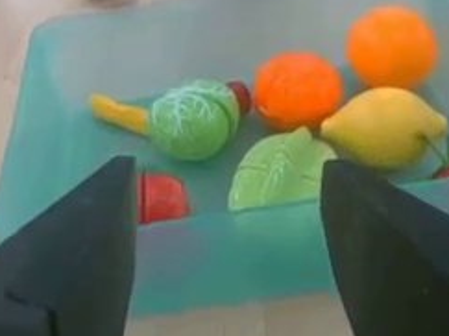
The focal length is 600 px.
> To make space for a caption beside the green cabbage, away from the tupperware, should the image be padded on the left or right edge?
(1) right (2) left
1
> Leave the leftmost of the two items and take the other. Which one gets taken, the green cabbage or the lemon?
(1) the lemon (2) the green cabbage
1
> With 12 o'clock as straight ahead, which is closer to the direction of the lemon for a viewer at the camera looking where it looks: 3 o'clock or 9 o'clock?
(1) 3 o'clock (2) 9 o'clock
1
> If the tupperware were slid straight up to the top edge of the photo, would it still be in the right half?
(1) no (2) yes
1
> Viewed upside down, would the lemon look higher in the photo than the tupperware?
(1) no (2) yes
2
